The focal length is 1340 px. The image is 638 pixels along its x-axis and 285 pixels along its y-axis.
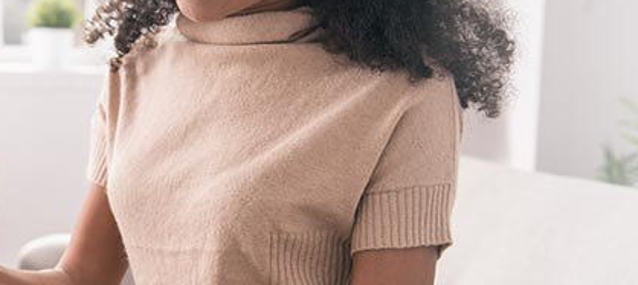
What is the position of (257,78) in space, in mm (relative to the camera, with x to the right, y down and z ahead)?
(-51, -54, 1123)

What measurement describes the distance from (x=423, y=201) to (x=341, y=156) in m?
0.07

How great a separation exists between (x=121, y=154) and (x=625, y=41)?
166 cm

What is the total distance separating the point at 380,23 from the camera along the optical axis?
1.09m

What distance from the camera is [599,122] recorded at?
8.91ft

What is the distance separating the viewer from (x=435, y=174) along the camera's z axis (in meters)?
1.05

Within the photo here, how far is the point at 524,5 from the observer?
2837mm

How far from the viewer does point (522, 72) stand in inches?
111

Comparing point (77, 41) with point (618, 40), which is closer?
point (618, 40)

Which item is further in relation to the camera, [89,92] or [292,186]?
[89,92]

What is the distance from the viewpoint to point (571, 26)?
2.69 meters

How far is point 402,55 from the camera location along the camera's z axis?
1.07 metres

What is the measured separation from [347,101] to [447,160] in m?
0.09

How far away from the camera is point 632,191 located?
163cm

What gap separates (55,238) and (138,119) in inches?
64.5

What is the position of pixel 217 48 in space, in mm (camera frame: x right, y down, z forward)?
(-88, -82, 1164)

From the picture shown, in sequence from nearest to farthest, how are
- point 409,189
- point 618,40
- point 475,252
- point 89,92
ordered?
1. point 409,189
2. point 475,252
3. point 618,40
4. point 89,92

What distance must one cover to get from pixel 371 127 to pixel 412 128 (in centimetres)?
3

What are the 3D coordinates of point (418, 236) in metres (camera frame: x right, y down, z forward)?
(0.08, 0.07, 1.02)

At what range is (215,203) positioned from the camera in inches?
42.5

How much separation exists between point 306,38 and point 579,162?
1.73 meters

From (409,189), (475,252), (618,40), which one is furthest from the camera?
(618,40)

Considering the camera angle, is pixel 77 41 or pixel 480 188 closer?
pixel 480 188
